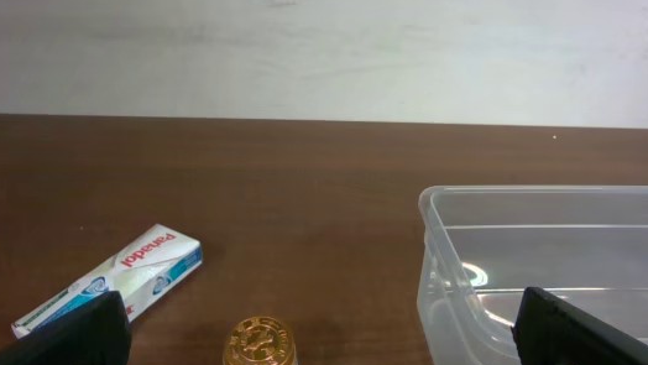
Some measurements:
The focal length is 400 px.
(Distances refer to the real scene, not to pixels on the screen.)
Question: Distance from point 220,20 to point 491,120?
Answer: 0.451 m

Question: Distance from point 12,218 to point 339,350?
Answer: 0.350 m

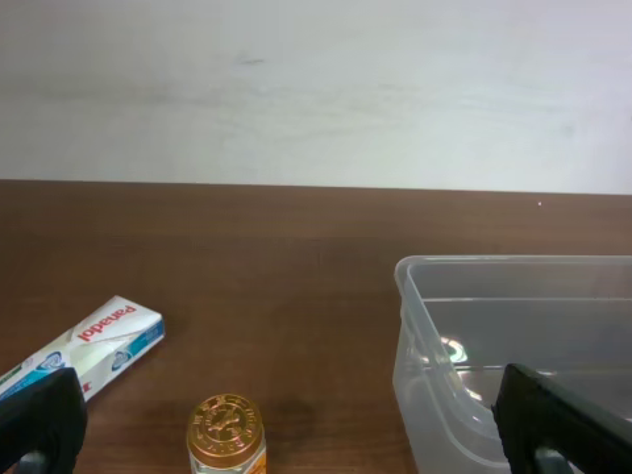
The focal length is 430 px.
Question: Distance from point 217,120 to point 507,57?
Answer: 0.402 m

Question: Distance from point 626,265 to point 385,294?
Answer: 0.193 m

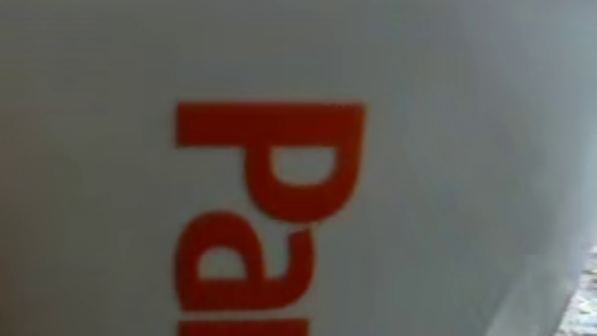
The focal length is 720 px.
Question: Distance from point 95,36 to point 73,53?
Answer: 0.002 m

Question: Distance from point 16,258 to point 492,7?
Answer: 0.037 m

